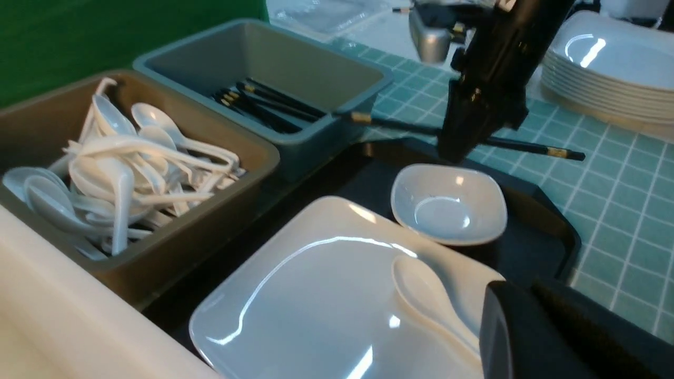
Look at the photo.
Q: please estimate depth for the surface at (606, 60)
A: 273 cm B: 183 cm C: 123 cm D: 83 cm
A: D
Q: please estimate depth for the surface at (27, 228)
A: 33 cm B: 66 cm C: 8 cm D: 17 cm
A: A
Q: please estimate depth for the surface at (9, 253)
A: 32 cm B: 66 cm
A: A
